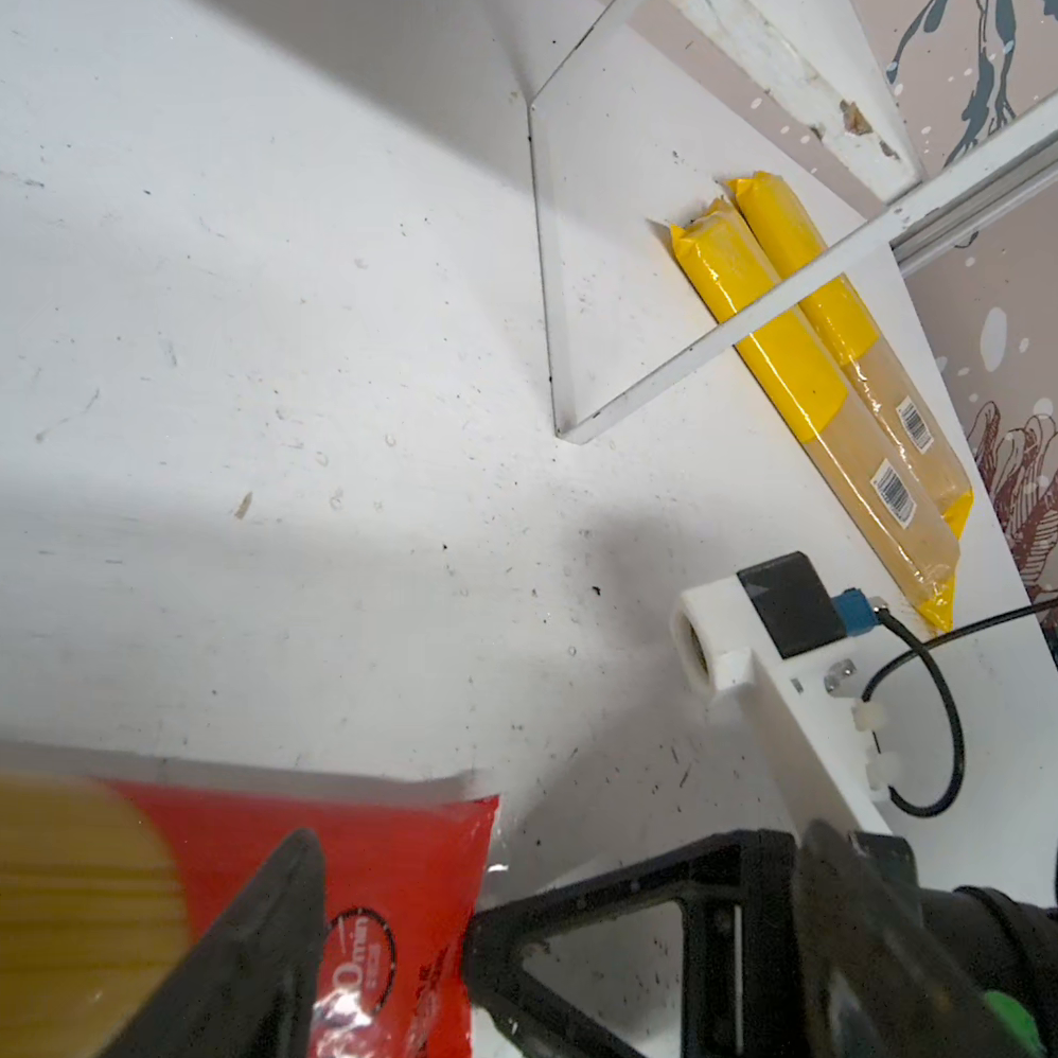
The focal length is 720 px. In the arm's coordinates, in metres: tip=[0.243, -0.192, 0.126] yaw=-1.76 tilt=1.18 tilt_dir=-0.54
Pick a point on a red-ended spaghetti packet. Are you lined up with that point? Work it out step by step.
Red-ended spaghetti packet: at (387, 1046)
Spot straight below the gripper: (230, 905)
Gap right in the image ≈ 0.035 m
Gap up in the image ≈ -0.026 m
Image right, in the arm's axes = (cos(yaw), sin(yaw)) = (cos(-1.76), sin(-1.76)) = (-0.188, -0.982)
Image up, in the arm's axes = (-sin(yaw), cos(yaw)) = (0.982, -0.188)
Move = gap right * image right + gap up * image up = 0.035 * (-0.188, -0.982) + (-0.026) * (0.982, -0.188) = (-0.032, -0.029) m
Goal = tip + move = (0.243, -0.192) + (-0.032, -0.029) = (0.211, -0.221) m
Length of the move = sqrt((-0.032)^2 + (-0.029)^2) = 0.043 m
Lined up (within 0.02 m)? 0.043 >= 0.02, so no
